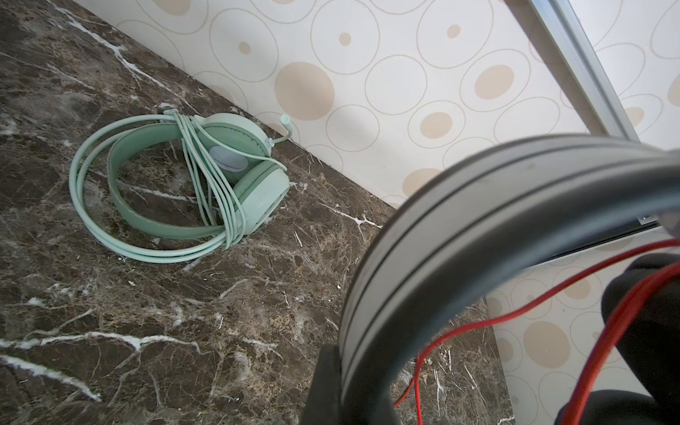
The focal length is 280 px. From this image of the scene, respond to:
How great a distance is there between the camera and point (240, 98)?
49.7 centimetres

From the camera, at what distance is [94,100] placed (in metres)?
0.354

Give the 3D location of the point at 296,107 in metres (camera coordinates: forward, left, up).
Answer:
(0.507, 0.080, 0.181)

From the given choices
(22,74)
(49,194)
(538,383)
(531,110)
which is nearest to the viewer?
(49,194)

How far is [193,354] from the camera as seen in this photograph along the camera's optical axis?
0.316 meters

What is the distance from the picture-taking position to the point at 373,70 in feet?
1.465

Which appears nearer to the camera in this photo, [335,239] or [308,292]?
[308,292]

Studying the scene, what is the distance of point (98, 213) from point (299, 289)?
261 millimetres

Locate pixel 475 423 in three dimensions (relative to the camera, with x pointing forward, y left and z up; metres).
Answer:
(0.564, -0.270, -0.393)

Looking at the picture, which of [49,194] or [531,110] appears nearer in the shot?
[49,194]

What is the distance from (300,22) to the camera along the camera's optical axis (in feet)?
1.309

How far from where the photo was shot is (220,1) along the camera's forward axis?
15.17 inches

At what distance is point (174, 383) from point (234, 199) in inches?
7.42

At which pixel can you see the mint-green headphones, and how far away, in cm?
[227, 177], 36.4 cm

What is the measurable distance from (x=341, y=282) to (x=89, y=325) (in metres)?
0.324

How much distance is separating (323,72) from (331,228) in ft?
0.836

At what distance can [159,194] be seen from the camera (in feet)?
1.173

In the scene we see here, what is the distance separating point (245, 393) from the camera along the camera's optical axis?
1.091 feet
